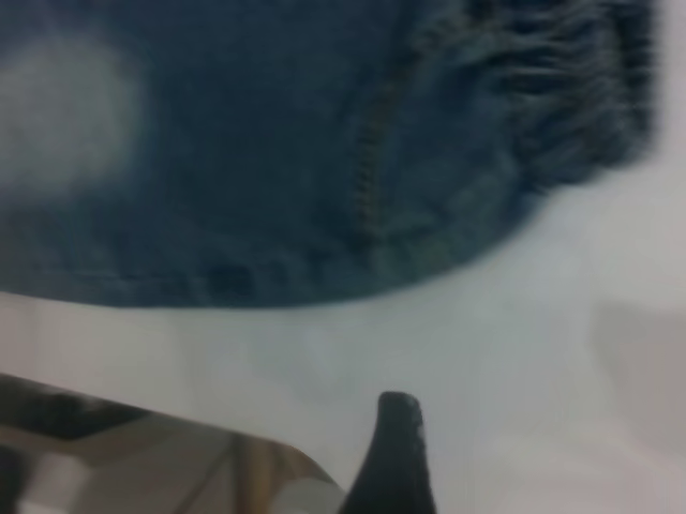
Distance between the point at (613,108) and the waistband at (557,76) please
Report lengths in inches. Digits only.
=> 1.0
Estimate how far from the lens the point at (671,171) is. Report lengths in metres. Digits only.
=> 0.247
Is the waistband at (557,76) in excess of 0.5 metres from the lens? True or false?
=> false
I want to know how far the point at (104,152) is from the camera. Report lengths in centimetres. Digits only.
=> 37.9
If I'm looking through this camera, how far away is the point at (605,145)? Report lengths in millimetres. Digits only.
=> 251
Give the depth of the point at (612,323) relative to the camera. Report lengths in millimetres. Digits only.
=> 260
